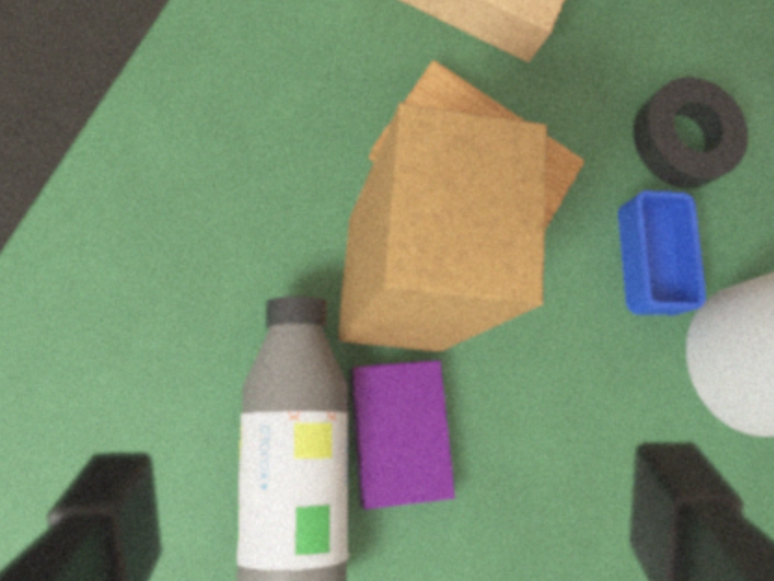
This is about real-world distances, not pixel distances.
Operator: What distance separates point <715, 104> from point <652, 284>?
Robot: 11.8cm.
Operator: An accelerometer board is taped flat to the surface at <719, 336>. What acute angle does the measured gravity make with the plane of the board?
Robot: 1 degree.
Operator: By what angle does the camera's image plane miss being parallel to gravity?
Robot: 75 degrees.
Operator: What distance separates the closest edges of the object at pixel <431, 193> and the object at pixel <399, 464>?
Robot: 0.6cm.
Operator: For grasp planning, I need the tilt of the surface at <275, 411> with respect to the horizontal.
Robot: 23 degrees.
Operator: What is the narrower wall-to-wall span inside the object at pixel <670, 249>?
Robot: 2.9cm.
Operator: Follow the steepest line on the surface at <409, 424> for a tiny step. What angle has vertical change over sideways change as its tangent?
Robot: 0 degrees.
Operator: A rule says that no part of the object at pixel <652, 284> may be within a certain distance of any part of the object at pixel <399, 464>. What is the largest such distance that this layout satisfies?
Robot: 11.9cm.
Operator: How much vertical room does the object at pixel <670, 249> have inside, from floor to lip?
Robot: 1.9cm.
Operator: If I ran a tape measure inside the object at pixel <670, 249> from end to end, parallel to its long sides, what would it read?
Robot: 6.0cm.
